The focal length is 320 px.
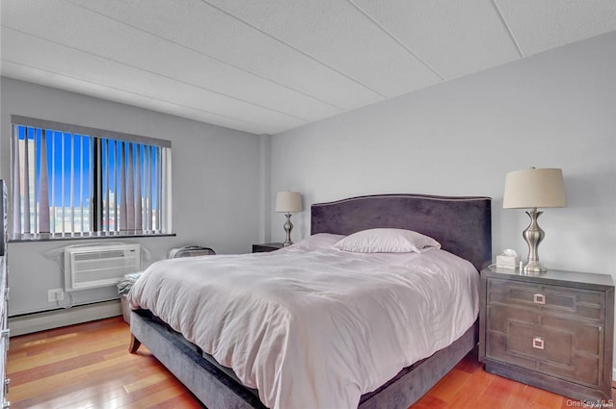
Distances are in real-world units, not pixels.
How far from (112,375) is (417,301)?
6.74 feet

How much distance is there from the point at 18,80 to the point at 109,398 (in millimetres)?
2848

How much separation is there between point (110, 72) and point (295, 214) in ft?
8.54

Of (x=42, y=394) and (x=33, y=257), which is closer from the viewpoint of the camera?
(x=42, y=394)

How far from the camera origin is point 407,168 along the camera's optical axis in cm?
319

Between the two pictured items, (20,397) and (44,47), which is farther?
(44,47)

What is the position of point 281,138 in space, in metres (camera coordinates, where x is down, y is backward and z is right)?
(-0.97, -4.67, -0.39)

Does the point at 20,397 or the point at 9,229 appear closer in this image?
the point at 20,397

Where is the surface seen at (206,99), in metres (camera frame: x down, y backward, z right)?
(-1.09, -3.32, -1.05)

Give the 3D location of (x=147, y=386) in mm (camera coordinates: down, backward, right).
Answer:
(1151, -2029, -1011)

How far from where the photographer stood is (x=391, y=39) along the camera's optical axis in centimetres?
219

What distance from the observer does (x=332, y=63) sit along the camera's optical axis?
2531mm

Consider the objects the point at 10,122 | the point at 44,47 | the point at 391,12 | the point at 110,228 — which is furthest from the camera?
the point at 110,228

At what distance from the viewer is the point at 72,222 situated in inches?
127

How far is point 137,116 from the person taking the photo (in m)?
3.59

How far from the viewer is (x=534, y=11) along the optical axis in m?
1.89

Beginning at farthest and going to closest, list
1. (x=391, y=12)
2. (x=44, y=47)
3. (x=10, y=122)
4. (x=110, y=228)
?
(x=110, y=228)
(x=10, y=122)
(x=44, y=47)
(x=391, y=12)

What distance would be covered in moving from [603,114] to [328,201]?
2581mm

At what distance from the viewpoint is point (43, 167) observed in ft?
10.0

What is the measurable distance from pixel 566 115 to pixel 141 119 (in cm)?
397

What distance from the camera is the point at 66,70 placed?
2.65 metres

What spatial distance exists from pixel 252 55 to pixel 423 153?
1790 mm

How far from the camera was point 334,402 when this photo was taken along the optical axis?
3.80 feet
